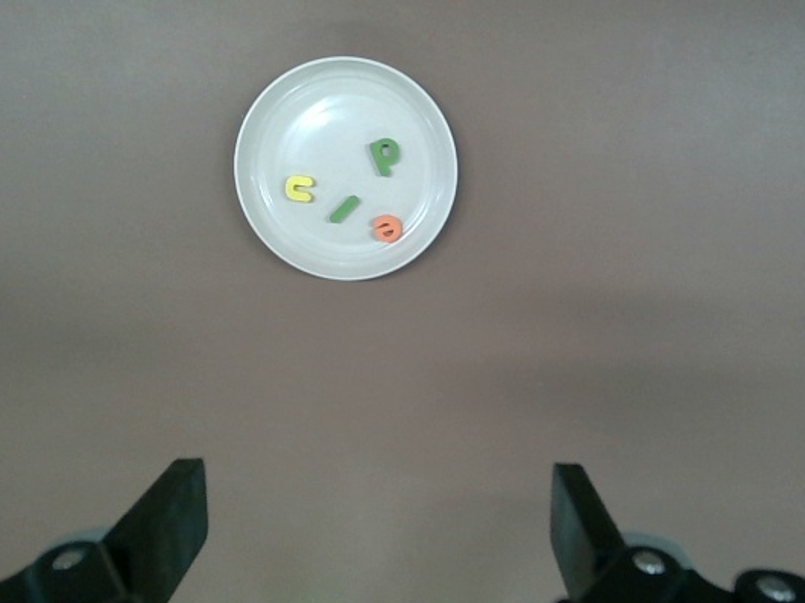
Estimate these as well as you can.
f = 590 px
Aiming the end effector at the beige plate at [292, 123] requires, in the camera image, a move up.
The arm's lateral step to align the jaws with the beige plate is 10 centimeters to the left.
The depth at the beige plate is 53 centimeters.
